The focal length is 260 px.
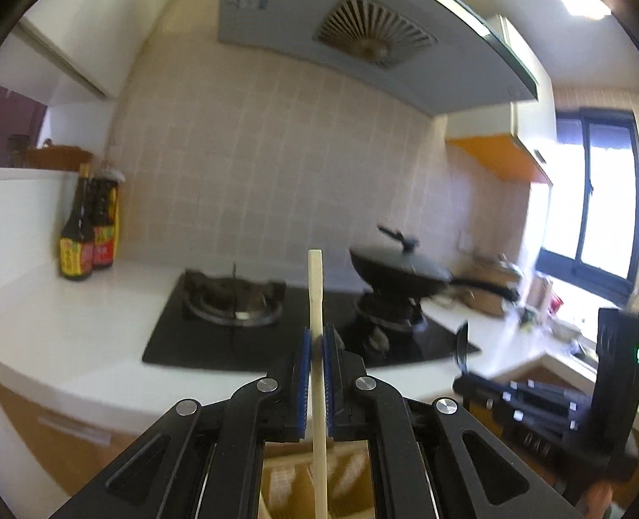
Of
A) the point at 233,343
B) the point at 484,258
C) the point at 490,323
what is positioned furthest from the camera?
the point at 484,258

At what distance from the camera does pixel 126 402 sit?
19.9 centimetres

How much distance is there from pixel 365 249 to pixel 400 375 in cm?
36.0

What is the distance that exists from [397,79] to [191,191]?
0.805 metres

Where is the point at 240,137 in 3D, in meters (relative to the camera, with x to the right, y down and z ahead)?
(-0.243, -0.381, 0.718)

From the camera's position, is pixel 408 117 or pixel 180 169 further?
pixel 408 117

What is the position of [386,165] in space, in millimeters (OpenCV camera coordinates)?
(251, -353, 904)

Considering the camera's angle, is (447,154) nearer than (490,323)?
No

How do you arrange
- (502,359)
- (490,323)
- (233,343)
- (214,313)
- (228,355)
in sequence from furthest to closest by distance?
(490,323) → (502,359) → (214,313) → (233,343) → (228,355)

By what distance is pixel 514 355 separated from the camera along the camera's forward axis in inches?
21.69

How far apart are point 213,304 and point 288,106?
653 mm

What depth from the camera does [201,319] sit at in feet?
1.442

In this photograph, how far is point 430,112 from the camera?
88.8 cm

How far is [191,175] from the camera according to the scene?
2.276 feet

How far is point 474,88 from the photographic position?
59.9 centimetres

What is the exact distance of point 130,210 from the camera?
0.644 m

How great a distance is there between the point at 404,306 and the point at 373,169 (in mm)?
505

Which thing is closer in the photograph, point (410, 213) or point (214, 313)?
point (214, 313)

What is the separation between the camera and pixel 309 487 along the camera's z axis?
0.172 metres

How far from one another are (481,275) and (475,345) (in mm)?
532

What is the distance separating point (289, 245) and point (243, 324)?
1.395 feet

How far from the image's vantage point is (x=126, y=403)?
199mm

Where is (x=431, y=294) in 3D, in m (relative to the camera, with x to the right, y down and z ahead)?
(0.273, 0.082, 0.589)
